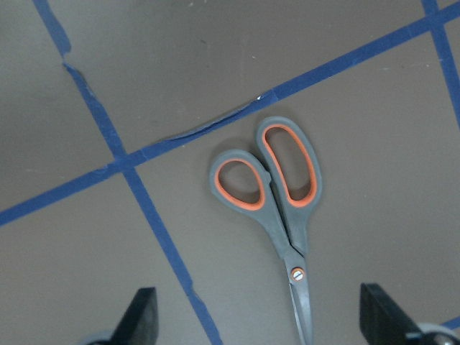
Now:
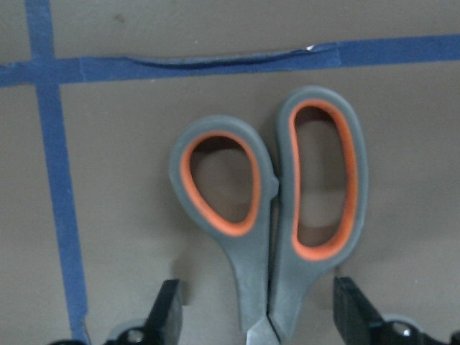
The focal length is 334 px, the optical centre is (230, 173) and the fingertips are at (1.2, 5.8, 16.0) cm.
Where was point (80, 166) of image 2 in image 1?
[160, 205]
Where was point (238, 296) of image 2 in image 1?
[271, 240]
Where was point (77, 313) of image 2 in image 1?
[187, 284]
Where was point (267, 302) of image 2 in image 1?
[288, 238]
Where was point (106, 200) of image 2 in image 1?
[181, 217]
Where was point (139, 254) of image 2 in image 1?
[209, 240]
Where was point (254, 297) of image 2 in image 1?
[280, 237]
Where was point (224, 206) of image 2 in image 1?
[246, 196]
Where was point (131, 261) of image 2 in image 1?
[207, 245]
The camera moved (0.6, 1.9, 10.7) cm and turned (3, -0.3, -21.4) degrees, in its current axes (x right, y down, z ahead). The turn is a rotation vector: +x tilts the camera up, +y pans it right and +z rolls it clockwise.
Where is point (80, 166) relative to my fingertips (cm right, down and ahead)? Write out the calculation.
In image 1: (160, 205)
Lens distortion: small
With the camera's turn undone = (160, 205) rotated by (-3, 0.3, 21.4) degrees = (151, 195)
Disparity in x = 151 - 80 = 71 px
Pixels from centre = 151 - 230 = -79 px
Depth = (focal length * move right - pixels from centre * move ahead) / disparity = (334 * 0.6 - (-79) * 10.7) / 71 = (200.4 - (-845.3)) / 71 = 1045.7 / 71 = 14.7 cm
Right of the camera = (x - centre x) * depth / focal length = (80 - 230) * 14.7 / 334 = -6.6 cm
Down from the camera = (y - centre y) * depth / focal length = (166 - 173) * 14.7 / 334 = -0.3 cm
Offset = (right, down, depth) - fingertips = (-6.6, -0.3, 14.7) - (1.2, 5.8, 16.0) = (-7.8, -6.1, -1.3) cm
Is that point where the fingertips would close? no
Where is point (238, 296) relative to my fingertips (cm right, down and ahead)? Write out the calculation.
In image 1: (271, 240)
Lens distortion: small
With the camera's turn undone = (271, 240) rotated by (-3, 0.3, 21.4) degrees = (242, 269)
Disparity in y = 269 - 296 = -27 px
Pixels from centre = 269 - 173 = 96 px
Depth = (focal length * move down - pixels from centre * move ahead) / disparity = (334 * 1.9 - 96 * 10.7) / (-27) = (634.6 - 1027.2) / (-27) = -392.6 / (-27) = 14.5 cm
Right of the camera = (x - centre x) * depth / focal length = (238 - 230) * 14.5 / 334 = 0.3 cm
Down from the camera = (y - centre y) * depth / focal length = (296 - 173) * 14.5 / 334 = 5.3 cm
Offset = (right, down, depth) - fingertips = (0.3, 5.3, 14.5) - (1.2, 5.8, 16.0) = (-0.9, -0.5, -1.5) cm
Is that point where the fingertips would close? yes
